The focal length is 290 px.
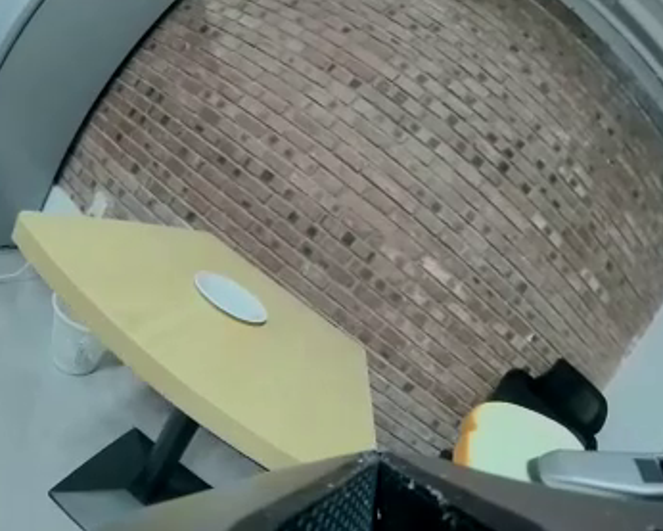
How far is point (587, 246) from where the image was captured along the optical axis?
95.4cm

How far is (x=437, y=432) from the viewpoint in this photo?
1058mm

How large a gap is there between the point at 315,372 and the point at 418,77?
3.741 feet

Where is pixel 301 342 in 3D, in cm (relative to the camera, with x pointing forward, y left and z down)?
(62.8, 6.8, 16.8)

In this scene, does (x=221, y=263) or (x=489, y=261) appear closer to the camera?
(x=221, y=263)

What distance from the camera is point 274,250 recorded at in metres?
1.115

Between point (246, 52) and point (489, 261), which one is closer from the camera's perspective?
point (489, 261)

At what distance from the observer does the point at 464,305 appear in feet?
3.373

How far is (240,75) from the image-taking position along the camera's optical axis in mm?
1123

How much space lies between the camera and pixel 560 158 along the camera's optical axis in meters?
0.964

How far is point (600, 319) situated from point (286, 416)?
1394mm

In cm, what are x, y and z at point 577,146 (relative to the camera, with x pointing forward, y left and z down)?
(95.2, -102.5, -55.6)

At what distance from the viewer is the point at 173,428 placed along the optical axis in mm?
617

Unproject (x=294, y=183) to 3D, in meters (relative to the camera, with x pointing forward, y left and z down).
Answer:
(1.099, 0.143, -0.312)

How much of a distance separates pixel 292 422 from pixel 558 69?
1.641m

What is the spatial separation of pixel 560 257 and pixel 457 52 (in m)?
0.959

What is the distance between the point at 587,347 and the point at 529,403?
456 millimetres

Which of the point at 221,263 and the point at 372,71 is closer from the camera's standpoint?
the point at 221,263

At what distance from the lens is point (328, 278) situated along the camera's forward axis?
109.2 cm

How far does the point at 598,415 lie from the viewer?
2.444 feet

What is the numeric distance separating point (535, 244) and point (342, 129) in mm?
883
